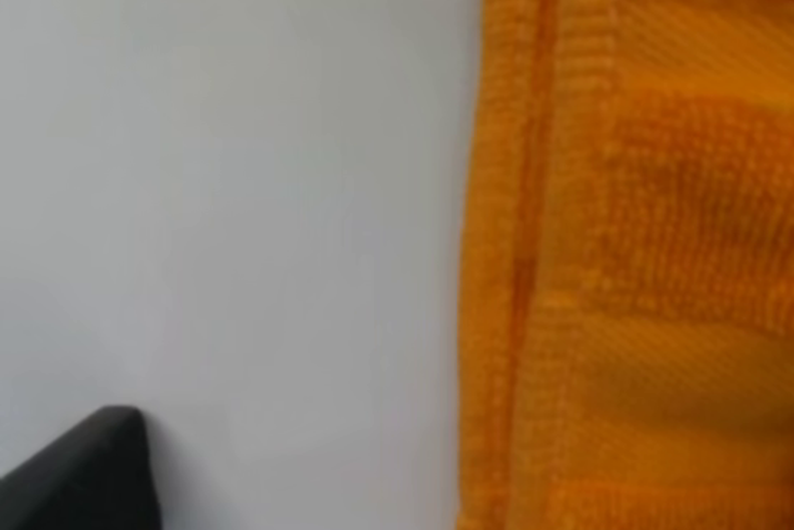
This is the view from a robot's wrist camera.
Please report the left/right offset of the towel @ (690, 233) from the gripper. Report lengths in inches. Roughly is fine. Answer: Right by 1 in
